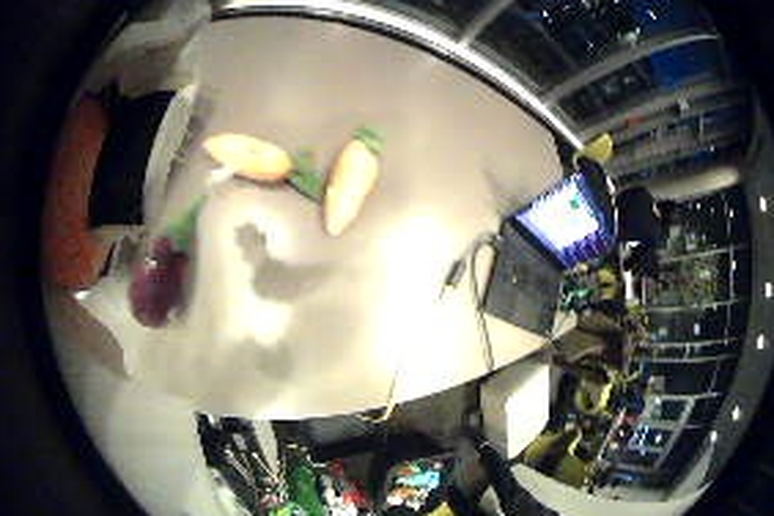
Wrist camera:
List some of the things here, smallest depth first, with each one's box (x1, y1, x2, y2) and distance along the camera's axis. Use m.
1. orange toy carrot: [203, 134, 294, 184]; 0.227 m
2. orange toy carrot: [324, 126, 384, 236]; 0.305 m
3. black laptop: [483, 173, 615, 338]; 0.484 m

